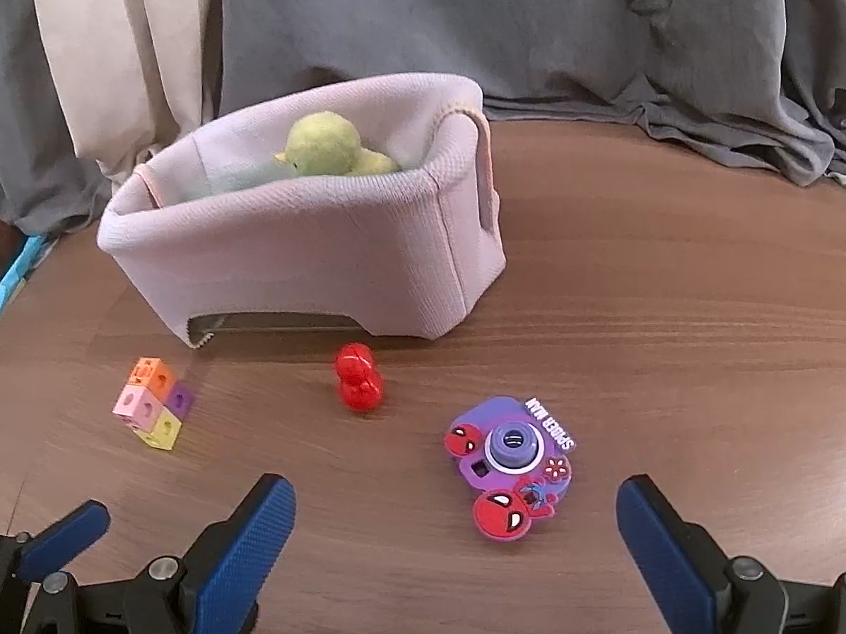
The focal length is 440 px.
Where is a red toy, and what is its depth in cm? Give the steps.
Position in the image: (359, 382)
Opposite edges: (352, 343), (365, 413)
Size in pixels = √((365 - 352)² + (413 - 343)²) = 71 px
Real size ≈ 3.5 cm
Depth = focal length · real size / size in pixels = 440 · 3.5 / 71 = 21.7 cm
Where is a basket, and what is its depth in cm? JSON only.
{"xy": [327, 255], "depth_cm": 18.7}
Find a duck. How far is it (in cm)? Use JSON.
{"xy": [327, 145], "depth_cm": 21.8}
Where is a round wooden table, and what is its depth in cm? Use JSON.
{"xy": [716, 332], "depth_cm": 22.7}
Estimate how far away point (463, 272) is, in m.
0.216
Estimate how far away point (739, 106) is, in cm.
30.7
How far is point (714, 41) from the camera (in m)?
0.273
